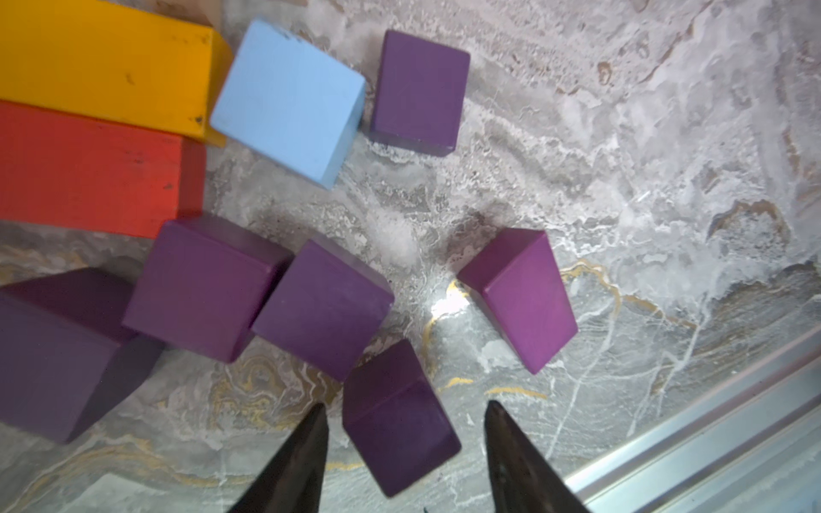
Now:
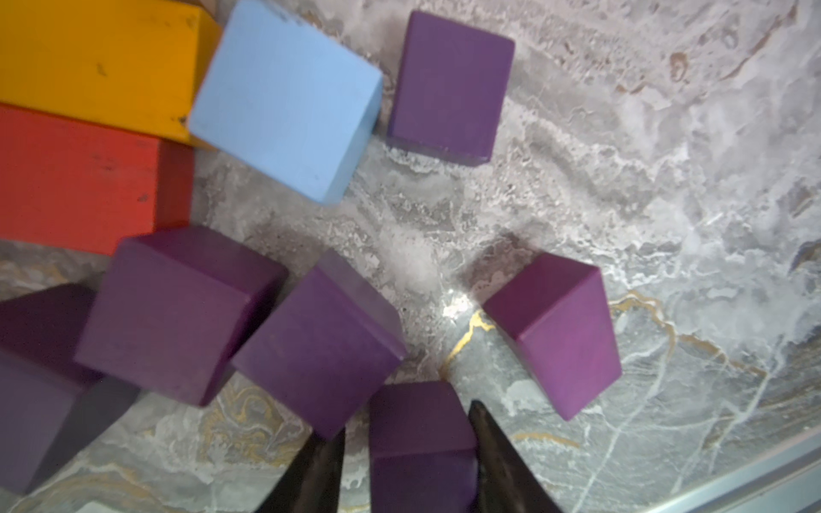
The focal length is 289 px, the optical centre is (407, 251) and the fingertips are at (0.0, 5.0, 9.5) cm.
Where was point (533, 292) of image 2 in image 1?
[496, 256]
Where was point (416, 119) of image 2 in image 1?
[394, 116]
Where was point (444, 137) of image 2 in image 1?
[418, 130]
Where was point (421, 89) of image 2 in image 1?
[397, 93]
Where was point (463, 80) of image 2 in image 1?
[430, 85]
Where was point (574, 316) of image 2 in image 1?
[531, 274]
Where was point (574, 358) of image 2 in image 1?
[533, 312]
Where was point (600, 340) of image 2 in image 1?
[554, 296]
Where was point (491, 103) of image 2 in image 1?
[453, 103]
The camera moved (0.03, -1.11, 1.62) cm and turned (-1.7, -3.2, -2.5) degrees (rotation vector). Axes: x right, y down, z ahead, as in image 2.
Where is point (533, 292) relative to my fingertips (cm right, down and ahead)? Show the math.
In image 1: (496, 256)
Lens distortion: small
Without the rotation = (496, 256) rotated by (1.7, 3.2, 2.5) degrees = (514, 252)
Shift in y = 252 - 292 = -40 px
Pixels from centre = 252 - 251 = 1 px
Depth = (focal length * move down - pixels from centre * move ahead) / shift = (289 * (-1.11) - 1 * 1.62) / (-40) = (-320.79 - 1.62) / (-40) = -322.41 / (-40) = 8.1 cm
Right of the camera = (x - centre x) * depth / focal length = (533 - 407) * 8.1 / 289 = 3.5 cm
Down from the camera = (y - centre y) * depth / focal length = (292 - 251) * 8.1 / 289 = 1.1 cm
Offset = (right, down, depth) - fingertips = (3.5, 1.1, 8.1) - (0.0, 5.0, 9.5) = (3.5, -3.9, -1.4) cm
Would closing now pinch that exact spot? no
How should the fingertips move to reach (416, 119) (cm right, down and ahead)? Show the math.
In image 1: (394, 116)
Lens distortion: small, but non-square pixels can throw off triangulation
Depth by eye ~ 7.6 cm
Right of the camera ~ 0.2 cm
Down from the camera ~ -3.3 cm
Offset = (right, down, depth) - fingertips = (0.2, -3.3, 7.6) - (0.0, 5.0, 9.5) = (0.2, -8.3, -1.9) cm
Would closing now pinch that exact spot? no
